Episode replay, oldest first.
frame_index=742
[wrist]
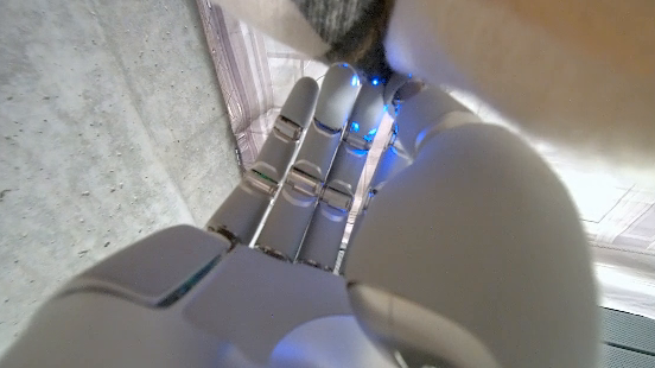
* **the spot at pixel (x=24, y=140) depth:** 15 inches.
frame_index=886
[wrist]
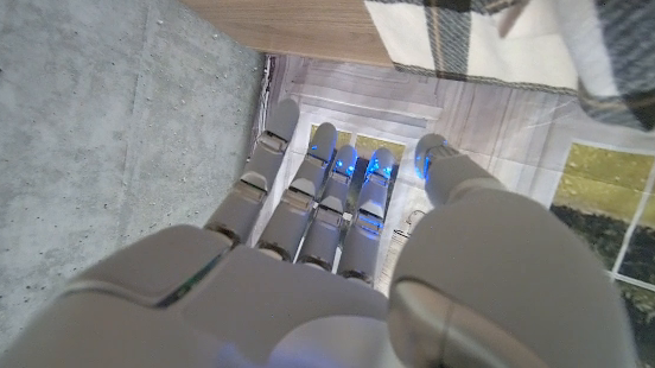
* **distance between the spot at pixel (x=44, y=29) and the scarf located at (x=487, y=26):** 18 inches.
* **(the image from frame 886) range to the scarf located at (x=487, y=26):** 9 inches.
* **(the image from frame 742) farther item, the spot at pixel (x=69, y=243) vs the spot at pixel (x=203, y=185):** The spot at pixel (x=203, y=185).
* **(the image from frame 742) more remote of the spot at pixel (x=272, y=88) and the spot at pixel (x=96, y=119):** The spot at pixel (x=272, y=88).
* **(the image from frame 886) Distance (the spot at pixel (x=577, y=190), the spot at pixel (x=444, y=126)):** 7 inches.
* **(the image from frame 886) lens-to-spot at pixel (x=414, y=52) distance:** 13 inches.
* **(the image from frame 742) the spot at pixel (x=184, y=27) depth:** 23 inches.
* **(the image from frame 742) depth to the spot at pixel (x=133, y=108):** 20 inches.
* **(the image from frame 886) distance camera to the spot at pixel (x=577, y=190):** 12 inches.
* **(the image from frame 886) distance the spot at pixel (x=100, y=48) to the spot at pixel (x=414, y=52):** 15 inches.
